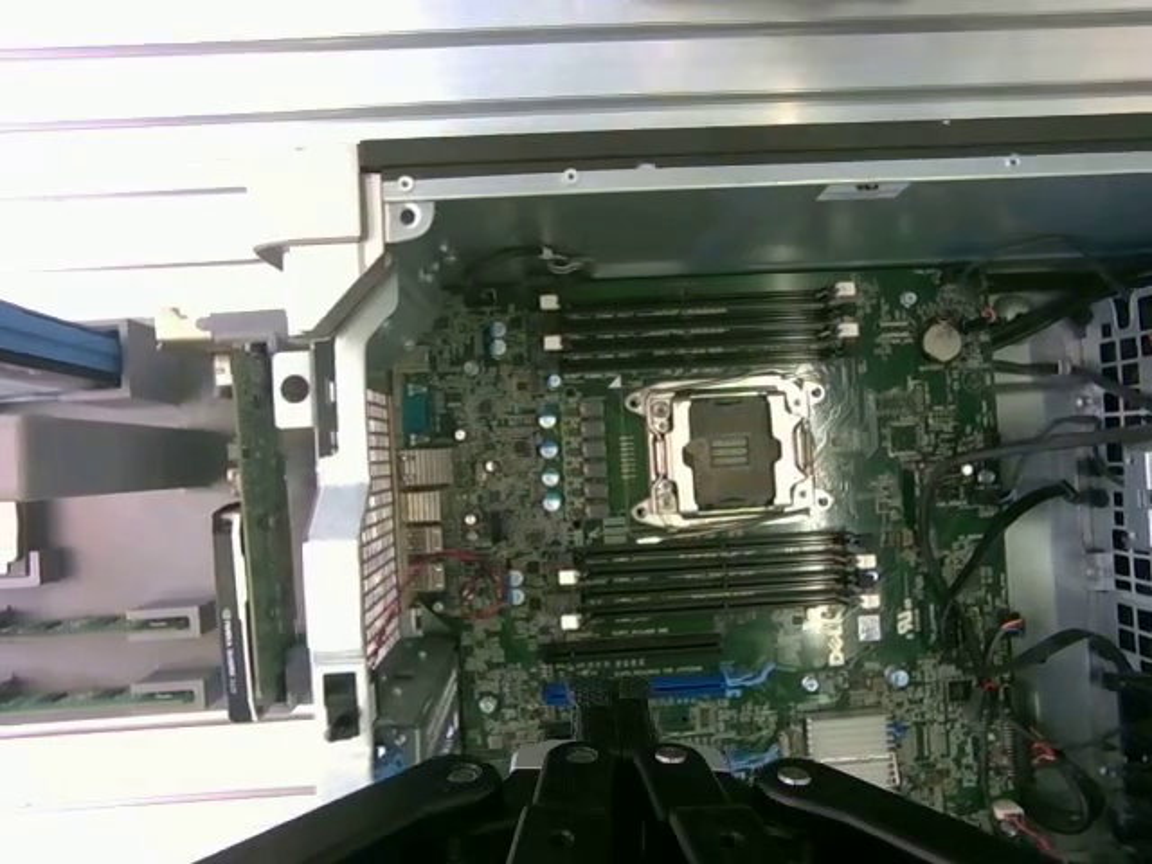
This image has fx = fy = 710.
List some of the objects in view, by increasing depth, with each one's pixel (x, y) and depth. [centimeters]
- blue plastic part: [395, 764]; 24.1 cm
- blue plastic part: [44, 341]; 28.7 cm
- black cable: [557, 261]; 32.5 cm
- black cable: [1136, 398]; 34.2 cm
- black cable: [1007, 517]; 35.1 cm
- blue plastic part: [740, 762]; 35.3 cm
- blue plastic part: [720, 684]; 35.4 cm
- black memory slot: [576, 650]; 35.6 cm
- black cable: [933, 573]; 35.7 cm
- green motherboard: [524, 447]; 35.9 cm
- black memory slot: [769, 573]; 36.0 cm
- black cable: [1100, 645]; 36.1 cm
- black memory slot: [832, 591]; 36.1 cm
- black memory slot: [746, 335]; 36.2 cm

